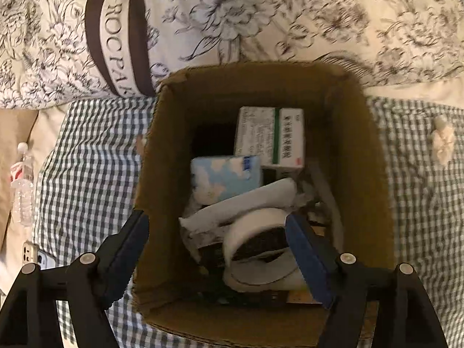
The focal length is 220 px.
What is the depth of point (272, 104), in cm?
27.0
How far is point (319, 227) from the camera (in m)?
0.247
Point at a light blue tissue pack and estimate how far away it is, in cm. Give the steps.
Position in the image: (225, 177)
Opposite edges: (191, 181), (262, 179)
Apparent size = √((262 - 191)² + (181 - 179)²) = 71 px
Physical size ≈ 7.4 cm
Depth = focal length · physical size / apparent size = 220 · 7.4 / 71 = 22.9 cm
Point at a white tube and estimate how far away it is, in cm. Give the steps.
Position in the image: (243, 205)
Opposite edges: (180, 224), (297, 190)
Apparent size = √((297 - 180)² + (224 - 190)²) = 122 px
Physical size ≈ 11.8 cm
Depth = focal length · physical size / apparent size = 220 · 11.8 / 122 = 21.3 cm
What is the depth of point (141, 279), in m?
0.166
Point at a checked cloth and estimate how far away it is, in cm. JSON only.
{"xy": [87, 168], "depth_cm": 36.9}
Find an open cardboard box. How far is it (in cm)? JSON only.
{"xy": [367, 143], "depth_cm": 19.1}
